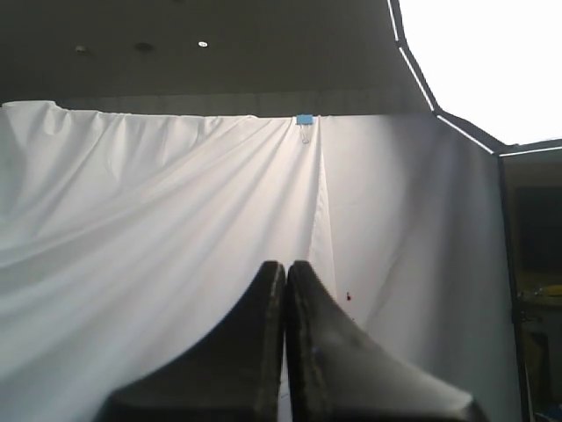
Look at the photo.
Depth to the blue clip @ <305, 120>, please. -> Around 1.3 m
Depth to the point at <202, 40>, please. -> Around 3.6 m
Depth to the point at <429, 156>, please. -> Around 1.3 m
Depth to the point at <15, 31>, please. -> Around 3.6 m
